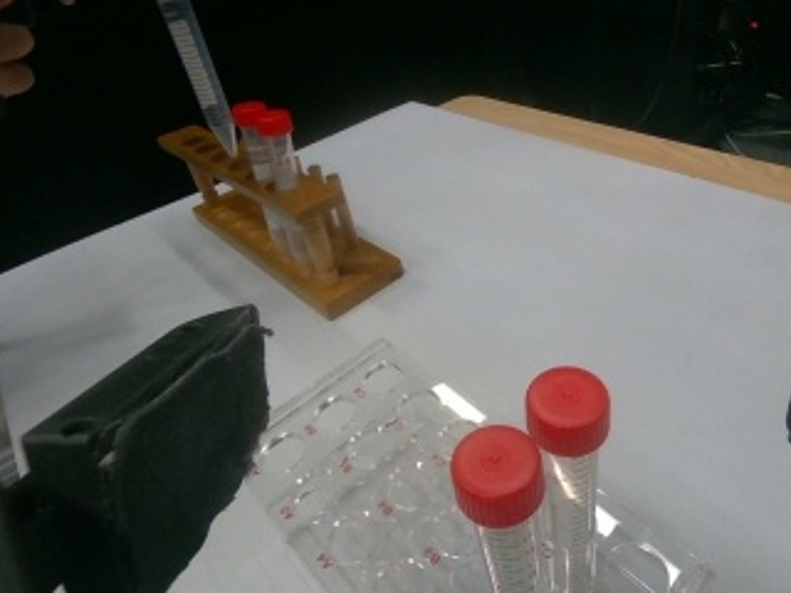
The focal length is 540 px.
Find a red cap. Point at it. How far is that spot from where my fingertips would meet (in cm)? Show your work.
Where the fingertips would meet: at (513, 327), depth ≈ 11.2 cm
Red cap: at (495, 463), depth ≈ 12.0 cm
Forward = object depth - fingertip depth = 12.0 - 11.2 = 0.8 cm
Right of the fingertips ≈ -0.3 cm
Down from the fingertips ≈ 3.1 cm
Total distance = √(forward² + right² + down²) = √(0.8² + (-0.3)² + 3.1²) = 3.2 cm
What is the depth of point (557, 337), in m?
0.330
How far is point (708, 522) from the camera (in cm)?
22.9
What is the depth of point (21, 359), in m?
0.381
